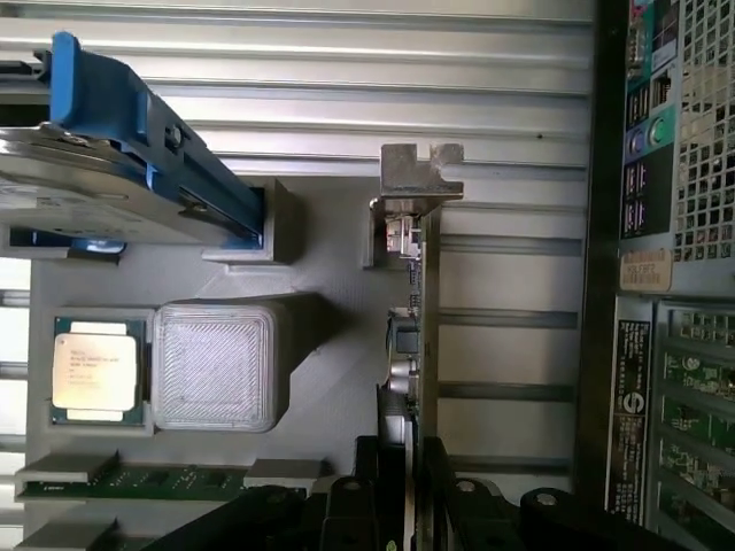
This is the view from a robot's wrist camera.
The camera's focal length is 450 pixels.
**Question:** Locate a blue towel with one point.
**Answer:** not in this picture

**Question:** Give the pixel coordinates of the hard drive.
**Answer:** 103,184

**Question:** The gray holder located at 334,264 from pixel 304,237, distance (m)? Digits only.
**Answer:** 0.022

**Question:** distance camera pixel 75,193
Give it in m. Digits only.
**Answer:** 0.126

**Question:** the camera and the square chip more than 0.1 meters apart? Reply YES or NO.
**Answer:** YES

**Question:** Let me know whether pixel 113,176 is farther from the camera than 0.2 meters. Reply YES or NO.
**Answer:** NO

